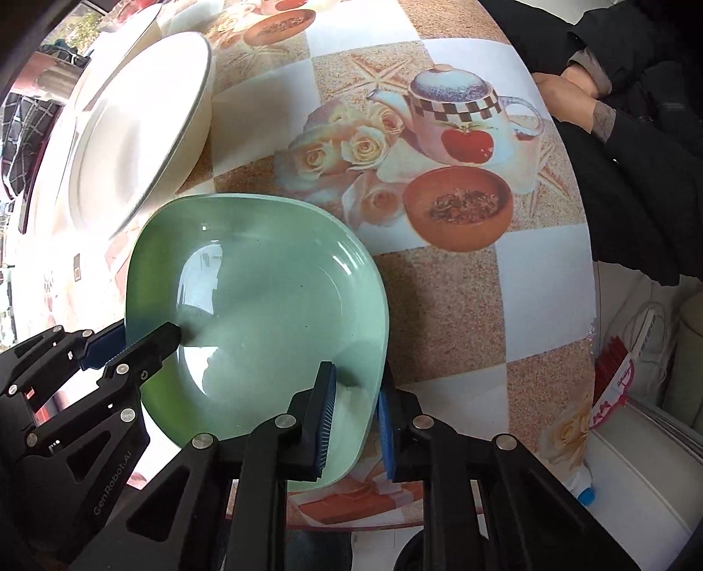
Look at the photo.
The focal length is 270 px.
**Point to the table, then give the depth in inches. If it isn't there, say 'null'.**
(460, 308), 5.1in

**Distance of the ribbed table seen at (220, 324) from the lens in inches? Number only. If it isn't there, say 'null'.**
null

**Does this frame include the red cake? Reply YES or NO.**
NO.

